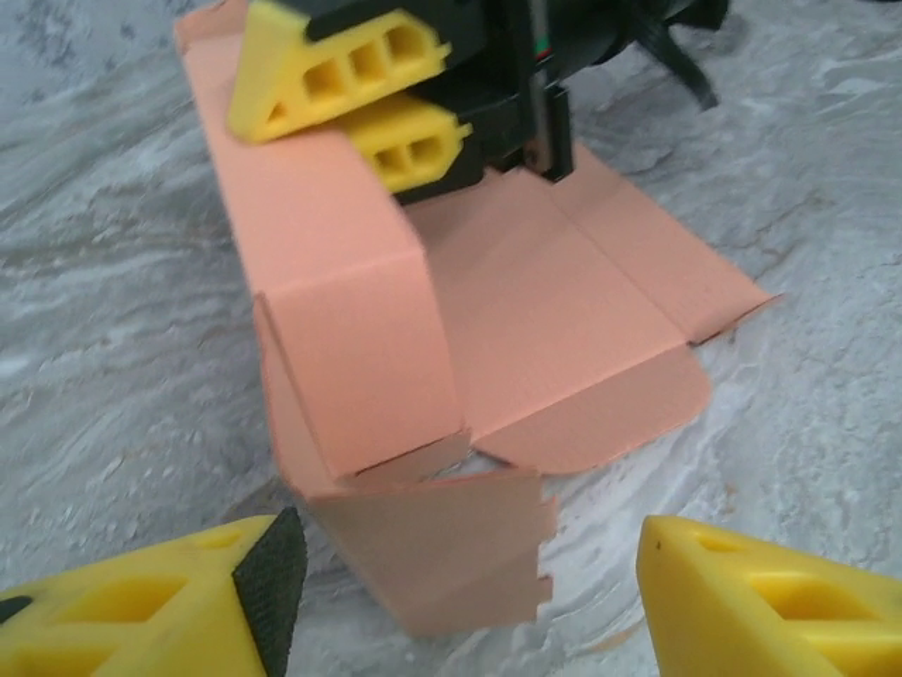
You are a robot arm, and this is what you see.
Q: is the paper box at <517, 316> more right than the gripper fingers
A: yes
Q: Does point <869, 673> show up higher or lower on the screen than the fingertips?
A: lower
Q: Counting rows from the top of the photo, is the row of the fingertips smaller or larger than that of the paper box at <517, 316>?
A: larger
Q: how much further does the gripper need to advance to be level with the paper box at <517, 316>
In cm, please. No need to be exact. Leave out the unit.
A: 15
